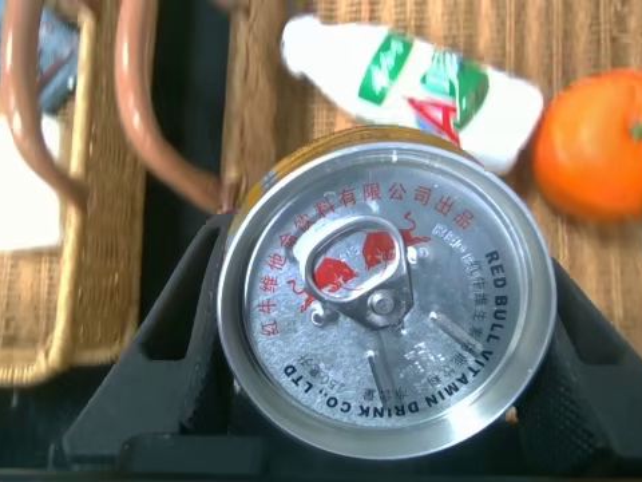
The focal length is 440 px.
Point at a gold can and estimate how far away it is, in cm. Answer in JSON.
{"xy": [384, 297], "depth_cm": 8.6}
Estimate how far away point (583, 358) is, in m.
0.091
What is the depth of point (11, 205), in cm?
26.9
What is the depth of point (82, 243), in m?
0.230
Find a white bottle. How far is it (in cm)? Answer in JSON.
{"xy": [408, 91], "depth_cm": 22.5}
